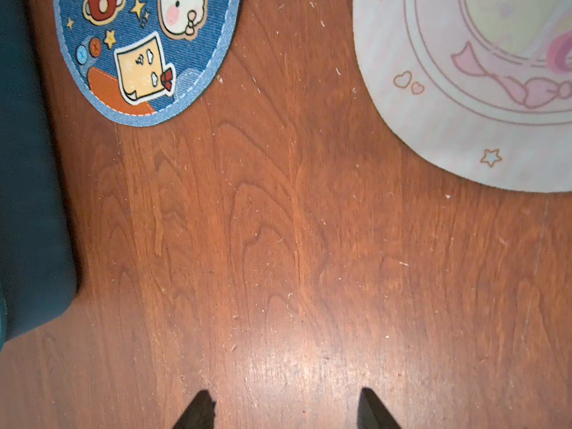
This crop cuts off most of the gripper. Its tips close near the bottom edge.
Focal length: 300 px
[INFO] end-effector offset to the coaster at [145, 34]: Left by 10.2 centimetres, up by 11.5 centimetres and forward by 18.1 centimetres.
